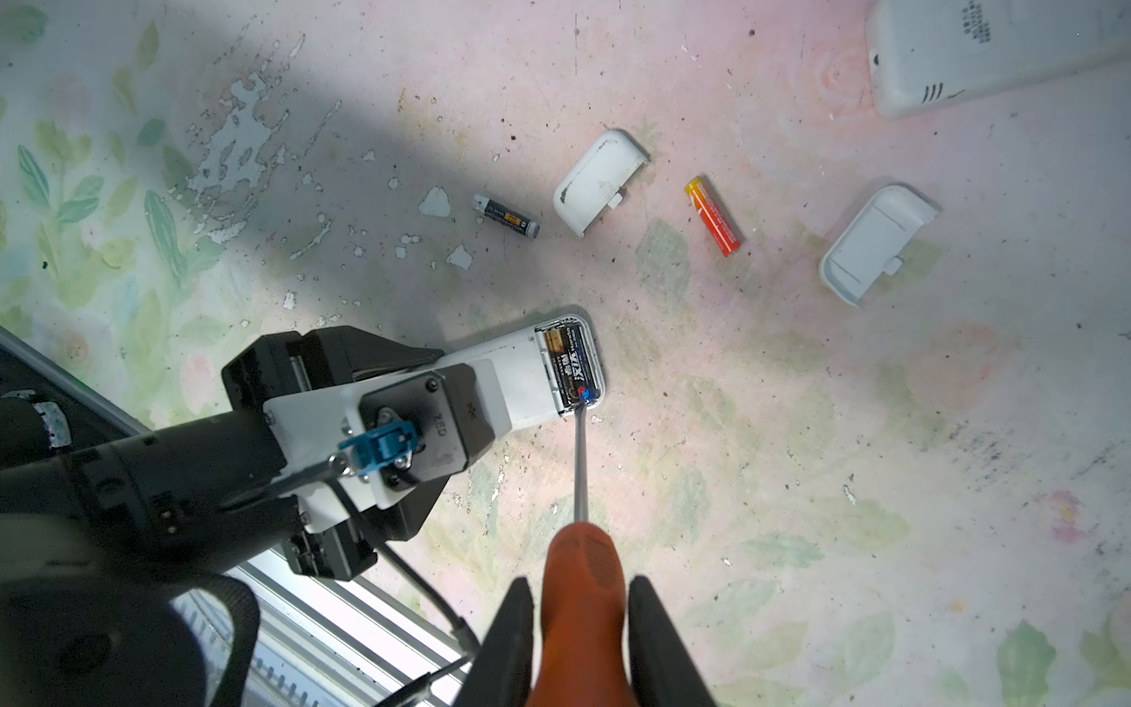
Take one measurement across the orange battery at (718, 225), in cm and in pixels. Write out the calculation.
Actual size: about 4.3 cm
Edges: (691, 180), (734, 252)
Size in the image = sqrt((734 - 691)^2 + (252 - 180)^2) = 84 px
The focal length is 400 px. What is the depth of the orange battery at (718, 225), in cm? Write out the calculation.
Depth = focal length * actual size / size in the image = 400 * 4.3 / 84 = 20.5 cm
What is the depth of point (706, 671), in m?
0.255
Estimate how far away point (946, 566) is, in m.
0.224
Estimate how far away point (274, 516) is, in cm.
15.6
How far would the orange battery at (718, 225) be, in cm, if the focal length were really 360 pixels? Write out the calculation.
Depth = focal length * actual size / size in the image = 360 * 4.3 / 84 = 18.4 cm
